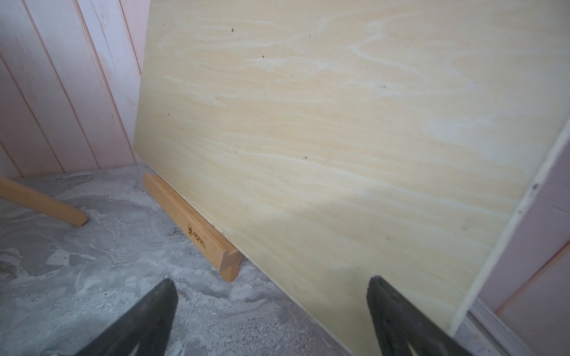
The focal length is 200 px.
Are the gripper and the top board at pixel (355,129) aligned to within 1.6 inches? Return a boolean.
false
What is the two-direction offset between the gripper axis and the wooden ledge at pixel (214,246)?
left: 2.2 inches, down: 1.9 inches
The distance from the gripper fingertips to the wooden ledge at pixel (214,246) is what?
~4.2 inches
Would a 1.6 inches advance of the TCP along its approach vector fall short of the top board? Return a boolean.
true
